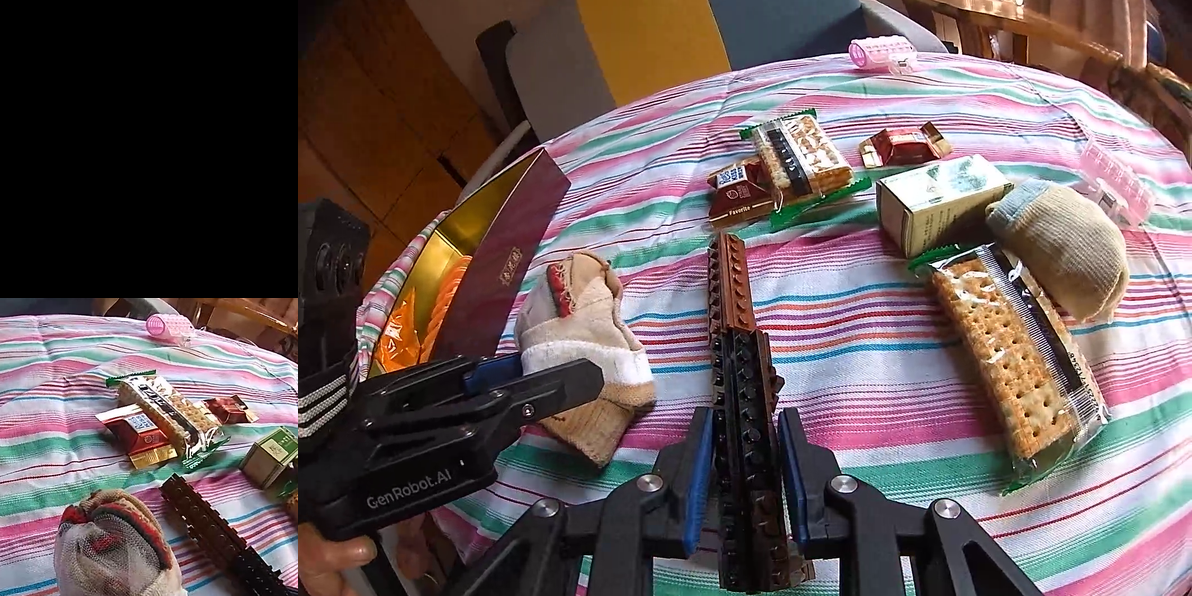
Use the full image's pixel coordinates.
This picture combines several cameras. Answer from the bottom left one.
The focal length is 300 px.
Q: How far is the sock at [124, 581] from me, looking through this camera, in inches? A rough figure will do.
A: Close to 3 inches.
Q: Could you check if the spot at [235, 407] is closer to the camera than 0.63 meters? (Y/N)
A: Y
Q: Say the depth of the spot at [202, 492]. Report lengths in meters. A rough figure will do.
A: The camera is 0.21 meters from the spot at [202, 492].
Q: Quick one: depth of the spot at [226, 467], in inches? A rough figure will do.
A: The depth is 9 inches.
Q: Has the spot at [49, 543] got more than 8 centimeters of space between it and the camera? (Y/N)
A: Y
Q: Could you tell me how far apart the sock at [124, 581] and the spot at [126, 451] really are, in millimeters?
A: My estimate is 134 millimeters.
